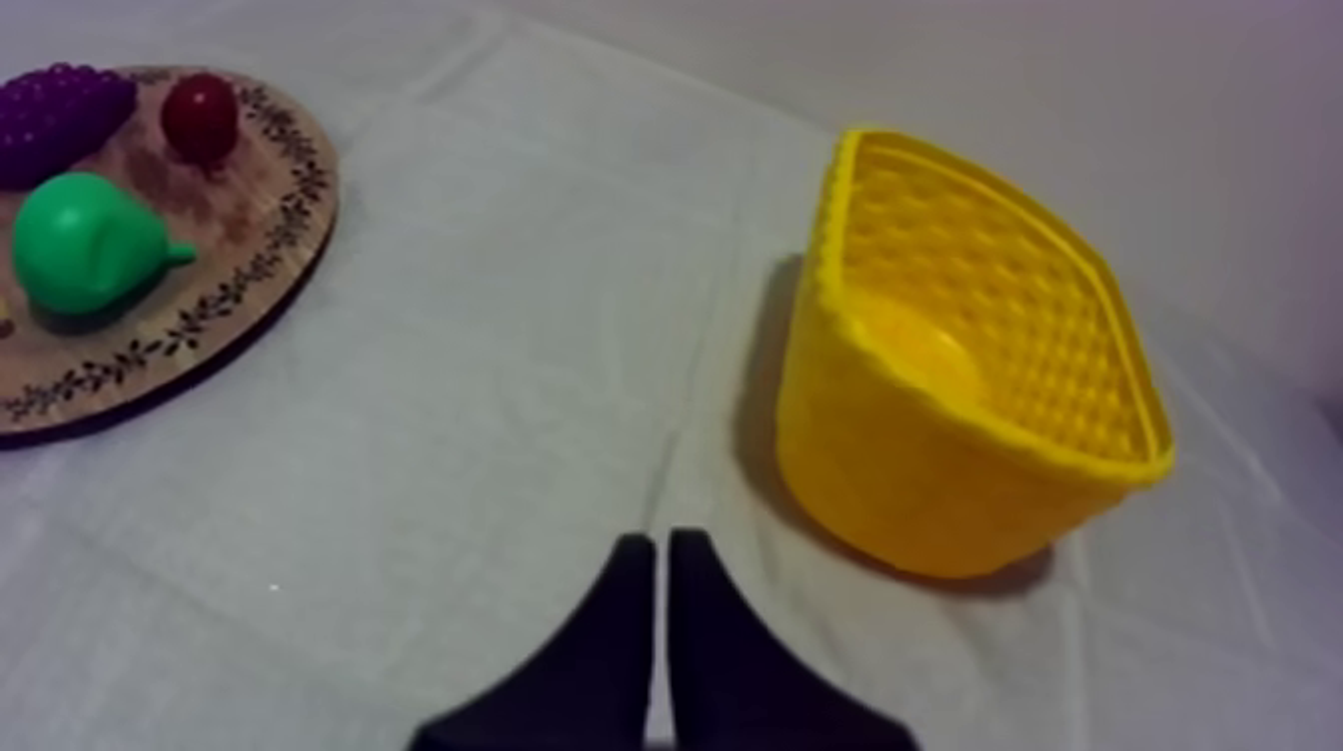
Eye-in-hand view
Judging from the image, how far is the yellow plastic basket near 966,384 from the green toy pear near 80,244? 47.4 cm
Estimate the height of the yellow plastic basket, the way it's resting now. 10.7 cm
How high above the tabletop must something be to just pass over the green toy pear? 5.8 cm
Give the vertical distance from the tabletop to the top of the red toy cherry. 4.7 cm
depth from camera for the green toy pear 24.9 cm
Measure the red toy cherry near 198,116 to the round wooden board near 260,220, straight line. 8.1 cm
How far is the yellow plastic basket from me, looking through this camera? 45.3 cm
